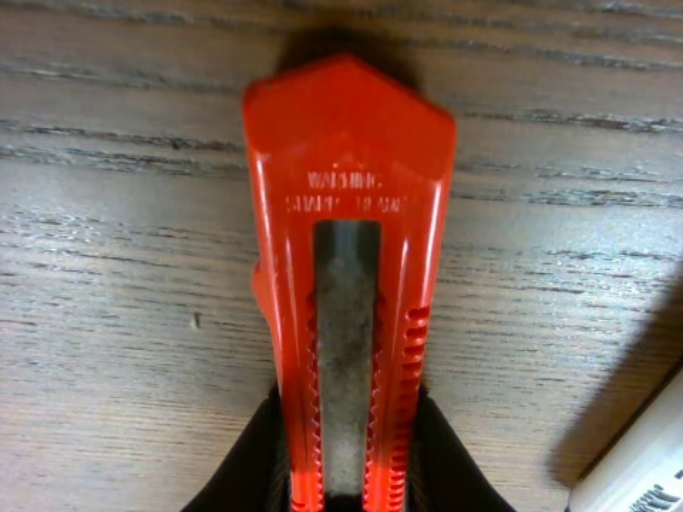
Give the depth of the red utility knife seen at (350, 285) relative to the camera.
Approximately 6.5 centimetres
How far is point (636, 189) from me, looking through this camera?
Approximately 6.4 centimetres
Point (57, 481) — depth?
Approximately 11.9 centimetres
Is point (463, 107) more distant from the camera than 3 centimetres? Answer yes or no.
Yes
